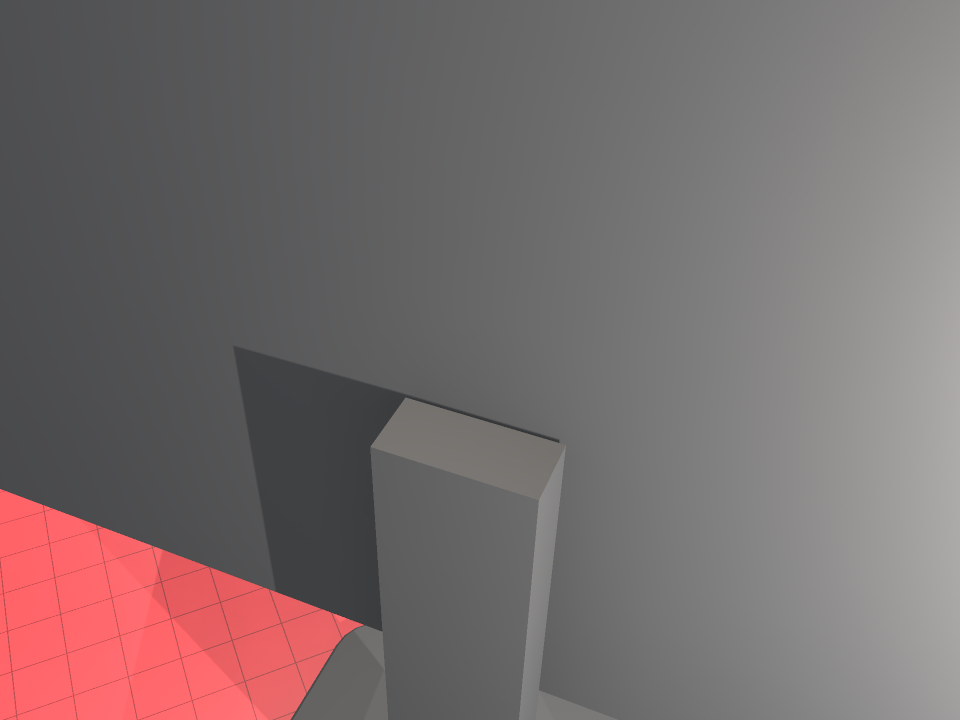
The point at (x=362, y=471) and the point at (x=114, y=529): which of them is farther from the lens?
point at (x=114, y=529)
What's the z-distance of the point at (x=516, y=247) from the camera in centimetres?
26.8
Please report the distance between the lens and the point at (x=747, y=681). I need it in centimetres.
33.9
